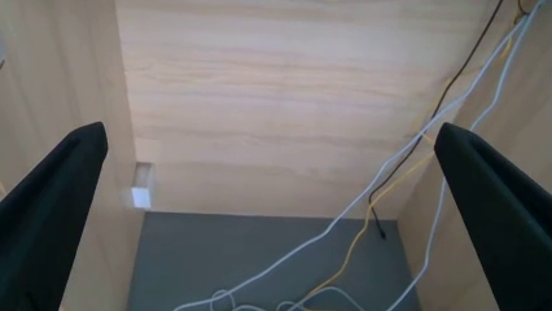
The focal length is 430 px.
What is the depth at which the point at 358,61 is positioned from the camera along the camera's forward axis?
2.888ft

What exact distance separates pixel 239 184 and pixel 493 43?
0.627 metres

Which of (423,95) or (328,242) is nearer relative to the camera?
(423,95)

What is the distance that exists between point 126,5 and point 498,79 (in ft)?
2.300

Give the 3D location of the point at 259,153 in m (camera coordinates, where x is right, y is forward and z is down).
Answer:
(-0.039, 1.039, 0.001)

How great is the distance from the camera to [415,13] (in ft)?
2.677

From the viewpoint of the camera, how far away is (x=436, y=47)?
0.872 meters

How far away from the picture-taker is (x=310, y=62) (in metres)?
0.872

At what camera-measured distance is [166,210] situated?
116.0 centimetres

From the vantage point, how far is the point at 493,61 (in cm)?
88.4

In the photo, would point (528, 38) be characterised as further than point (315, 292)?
No

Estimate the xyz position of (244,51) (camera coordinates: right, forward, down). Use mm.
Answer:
(-60, 836, -194)

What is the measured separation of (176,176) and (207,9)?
450mm

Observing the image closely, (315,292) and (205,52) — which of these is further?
(315,292)

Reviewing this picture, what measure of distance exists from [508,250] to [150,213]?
1132 millimetres

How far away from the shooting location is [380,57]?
0.878 m

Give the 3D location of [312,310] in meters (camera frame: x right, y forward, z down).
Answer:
(0.087, 1.070, 0.375)

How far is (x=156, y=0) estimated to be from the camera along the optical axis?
74.5cm

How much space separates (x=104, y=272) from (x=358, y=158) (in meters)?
0.626

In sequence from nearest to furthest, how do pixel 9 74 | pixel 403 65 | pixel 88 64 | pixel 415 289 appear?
pixel 9 74
pixel 88 64
pixel 403 65
pixel 415 289

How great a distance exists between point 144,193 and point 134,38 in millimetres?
350

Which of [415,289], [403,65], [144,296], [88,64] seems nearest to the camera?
[88,64]

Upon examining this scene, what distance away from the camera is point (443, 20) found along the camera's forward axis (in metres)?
0.830
